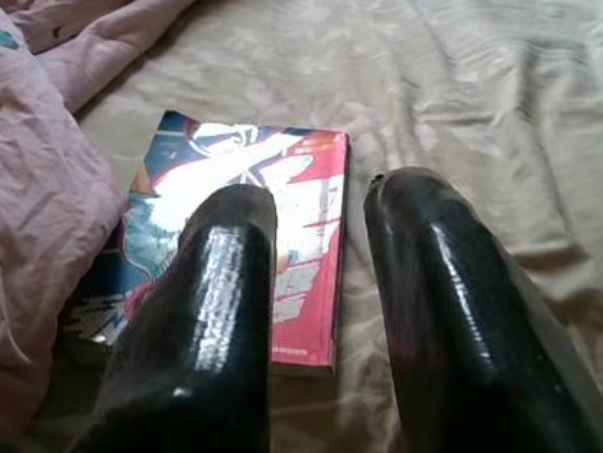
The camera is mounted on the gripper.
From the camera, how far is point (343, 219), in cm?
39.5 cm.
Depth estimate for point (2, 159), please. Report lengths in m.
0.322 m.
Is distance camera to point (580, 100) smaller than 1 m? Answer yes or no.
Yes.
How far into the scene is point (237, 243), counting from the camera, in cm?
7.0 cm.
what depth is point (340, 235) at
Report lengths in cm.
38.3 cm.
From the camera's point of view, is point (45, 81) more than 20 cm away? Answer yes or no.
Yes.
